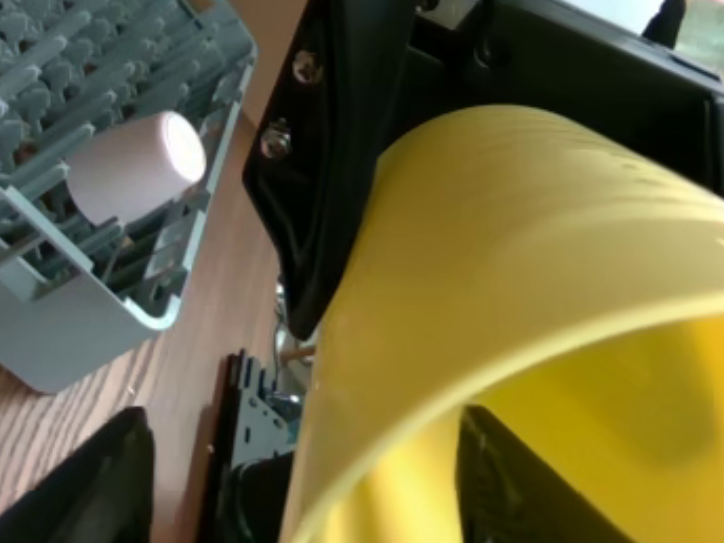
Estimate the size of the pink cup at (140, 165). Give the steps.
True size ~ 10.1 cm
Edges: (72, 200), (198, 137)
Apparent size = sqrt((198 - 72)**2 + (200 - 137)**2) = 141 px
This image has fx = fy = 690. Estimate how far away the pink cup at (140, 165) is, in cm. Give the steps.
Depth = focal length * true size / apparent size = 690 * 10.1 / 141 = 49.4 cm
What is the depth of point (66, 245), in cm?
38.4
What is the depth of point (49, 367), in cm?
43.5
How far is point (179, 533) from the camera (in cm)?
49.9
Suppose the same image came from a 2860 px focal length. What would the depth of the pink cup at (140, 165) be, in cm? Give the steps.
Depth = focal length * true size / apparent size = 2860 * 10.1 / 141 = 204.9 cm
